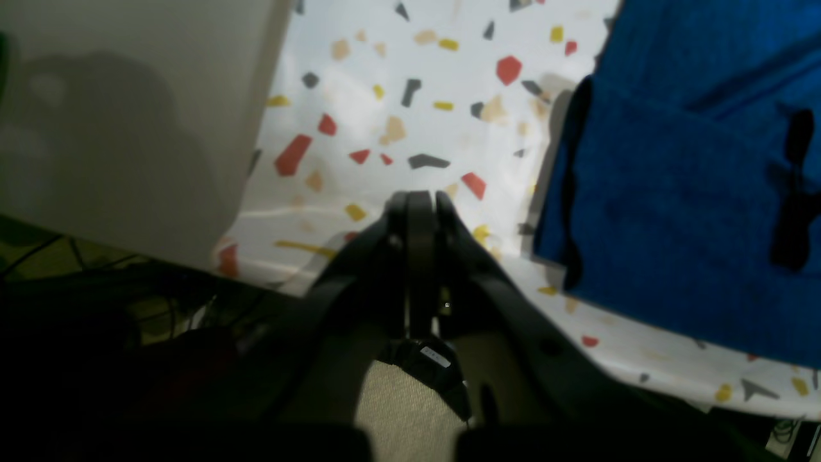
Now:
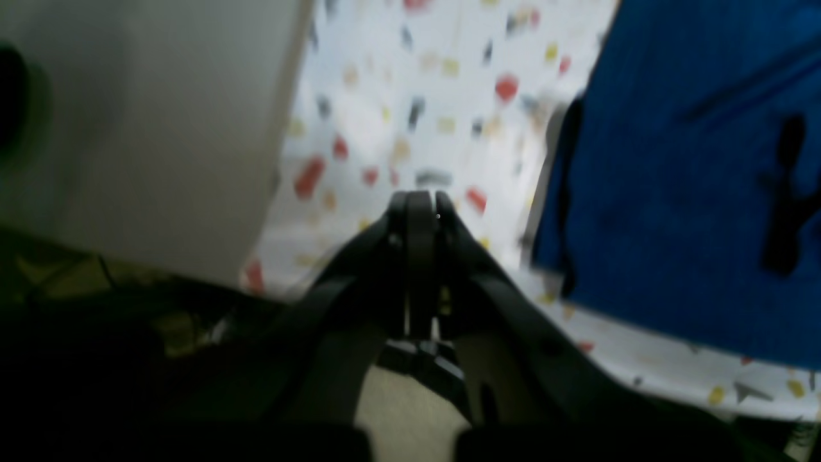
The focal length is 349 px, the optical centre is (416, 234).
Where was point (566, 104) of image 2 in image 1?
[571, 88]
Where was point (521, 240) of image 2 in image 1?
[522, 229]
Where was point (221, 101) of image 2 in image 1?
[197, 72]
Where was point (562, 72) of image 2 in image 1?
[567, 55]
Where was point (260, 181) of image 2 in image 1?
[239, 161]
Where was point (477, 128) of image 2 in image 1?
[476, 110]
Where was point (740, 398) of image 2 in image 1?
[747, 395]
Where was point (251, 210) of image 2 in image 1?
[228, 192]
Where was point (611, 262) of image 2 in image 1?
[616, 254]
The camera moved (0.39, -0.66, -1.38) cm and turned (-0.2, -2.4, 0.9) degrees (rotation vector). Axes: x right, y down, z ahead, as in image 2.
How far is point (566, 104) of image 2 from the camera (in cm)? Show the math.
Match in image 1: (571, 88)
Lens distortion: small
With the camera's turn undone = (571, 88) rotated by (0.2, 2.4, -0.9) degrees = (587, 81)
Shift in y = 81 - 104 = -23 px
Pixels from centre = 81 - 234 = -153 px
Depth = (focal length * move down - pixels from centre * move ahead) / shift = (349 * (-0.66) - (-153) * (-1.38)) / (-23) = (-230.34 - 211.14) / (-23) = -441.48 / (-23) = 19.2 cm
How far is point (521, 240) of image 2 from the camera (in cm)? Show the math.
Match in image 1: (522, 229)
Lens distortion: small
With the camera's turn undone = (522, 229) rotated by (0.2, 2.4, -0.9) degrees = (538, 226)
Shift in x = 538 - 521 = 17 px
Pixels from centre = 538 - 416 = 122 px
Depth = (focal length * move right - pixels from centre * move ahead) / shift = (349 * 0.39 - 122 * (-1.38)) / 17 = (136.11 - (-168.36)) / 17 = 304.47 / 17 = 17.9 cm
